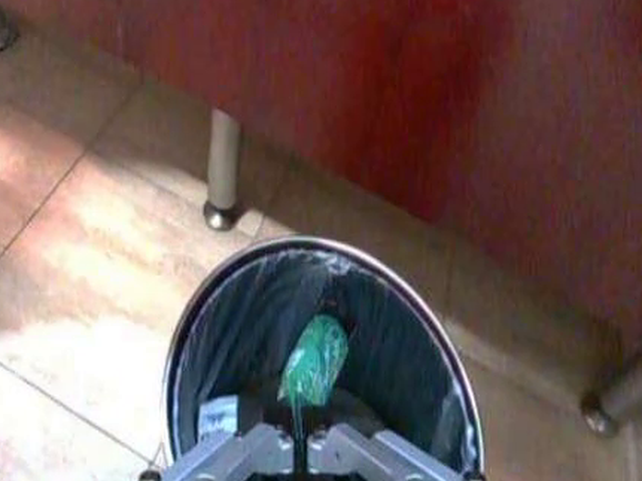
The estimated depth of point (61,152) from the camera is 74.0 centimetres.
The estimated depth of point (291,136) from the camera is 57.0 centimetres.
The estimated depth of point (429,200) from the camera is 55.8 centimetres.
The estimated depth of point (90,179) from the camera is 72.8 centimetres.
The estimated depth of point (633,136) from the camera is 46.0 centimetres.
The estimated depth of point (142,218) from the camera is 71.8 centimetres.
